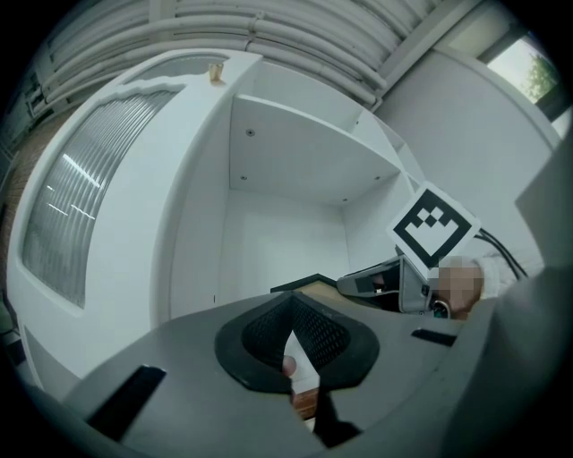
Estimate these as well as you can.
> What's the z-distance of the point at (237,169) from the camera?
About 0.272 metres from the camera.
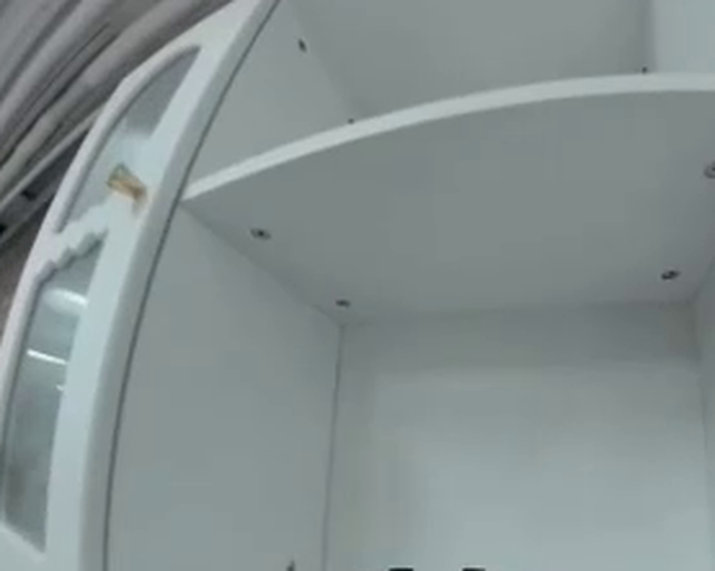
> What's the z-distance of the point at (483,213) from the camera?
About 0.252 metres from the camera.
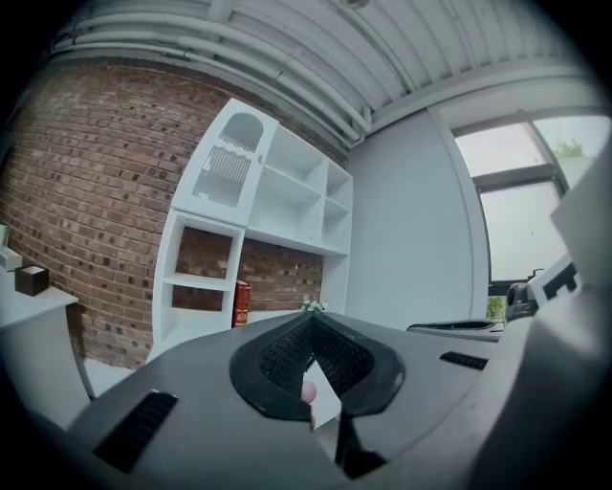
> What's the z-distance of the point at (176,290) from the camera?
About 0.574 metres from the camera.
